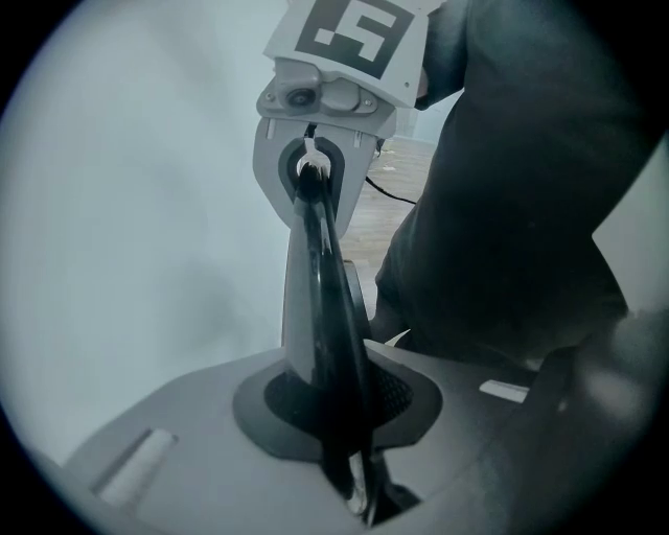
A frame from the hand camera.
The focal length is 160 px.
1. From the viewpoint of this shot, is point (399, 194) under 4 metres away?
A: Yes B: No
A
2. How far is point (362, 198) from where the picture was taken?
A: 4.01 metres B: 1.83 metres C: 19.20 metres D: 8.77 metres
B
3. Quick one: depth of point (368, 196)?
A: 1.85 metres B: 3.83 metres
A
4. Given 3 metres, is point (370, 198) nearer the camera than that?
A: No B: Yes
B
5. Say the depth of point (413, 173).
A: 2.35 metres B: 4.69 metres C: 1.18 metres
A
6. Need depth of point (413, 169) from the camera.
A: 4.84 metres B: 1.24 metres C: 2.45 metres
C
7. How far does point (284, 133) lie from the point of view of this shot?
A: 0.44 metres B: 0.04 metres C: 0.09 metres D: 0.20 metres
C
